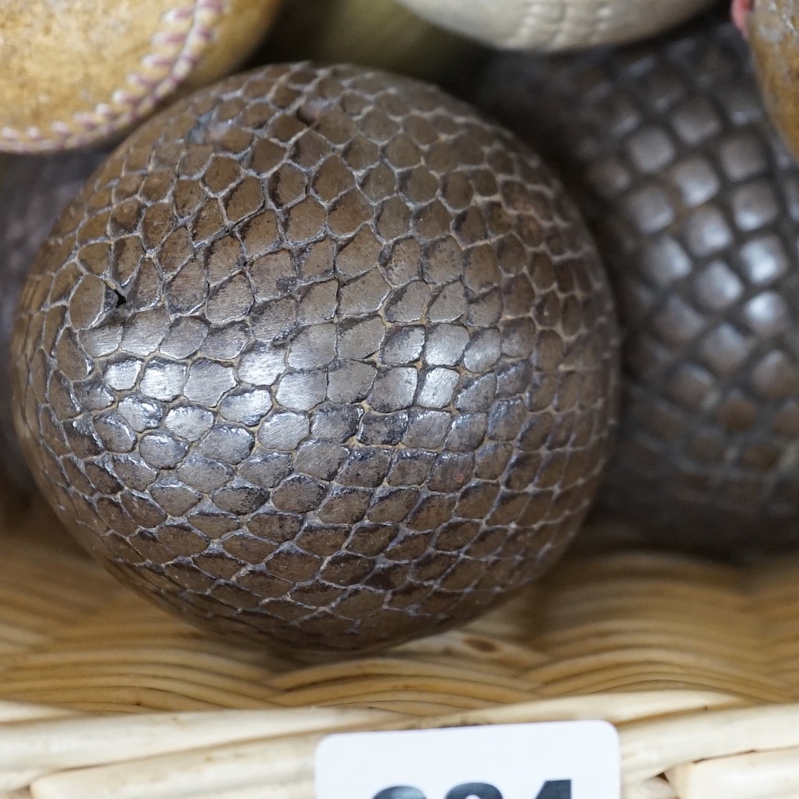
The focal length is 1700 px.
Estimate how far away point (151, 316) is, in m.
0.230
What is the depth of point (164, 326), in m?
0.229
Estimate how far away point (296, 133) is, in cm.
24.4
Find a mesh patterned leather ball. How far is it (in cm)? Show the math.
Location: (317, 360)
Edge pixels: (20, 334), (614, 387)
Span in pixels = √((614 - 20)² + (387 - 334)²) = 596 px
Actual span ≈ 8.2 cm
Depth = focal length · actual span / span in pixels = 1700 · 8.2 / 596 = 23.4 cm
